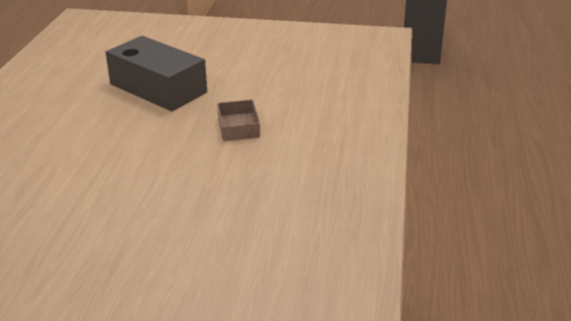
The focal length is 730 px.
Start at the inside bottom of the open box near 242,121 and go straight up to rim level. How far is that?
25 millimeters.
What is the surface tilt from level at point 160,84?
90 degrees.
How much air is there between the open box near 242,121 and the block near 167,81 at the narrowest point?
73 millimeters.
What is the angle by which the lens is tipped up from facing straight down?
56 degrees.
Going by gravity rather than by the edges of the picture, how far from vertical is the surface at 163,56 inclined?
90 degrees.
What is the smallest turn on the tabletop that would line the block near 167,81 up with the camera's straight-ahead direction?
51 degrees.
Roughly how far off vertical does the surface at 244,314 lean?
90 degrees.
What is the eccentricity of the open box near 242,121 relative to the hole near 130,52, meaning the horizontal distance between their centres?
241 millimeters.
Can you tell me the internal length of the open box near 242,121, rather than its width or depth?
75 millimeters.
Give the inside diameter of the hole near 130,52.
30 millimeters.
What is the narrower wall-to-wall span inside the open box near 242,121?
57 millimeters.
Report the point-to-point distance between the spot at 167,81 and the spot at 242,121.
140 millimeters.
